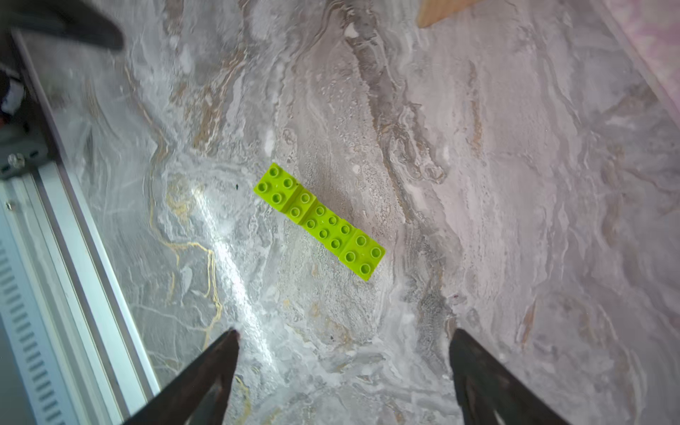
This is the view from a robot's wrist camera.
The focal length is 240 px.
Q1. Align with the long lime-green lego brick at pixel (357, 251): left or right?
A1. Right.

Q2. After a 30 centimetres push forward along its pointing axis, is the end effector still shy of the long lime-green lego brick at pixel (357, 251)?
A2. No.

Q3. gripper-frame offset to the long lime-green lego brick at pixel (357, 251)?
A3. Right: 1.4 centimetres; down: 3.9 centimetres; forward: 11.2 centimetres.

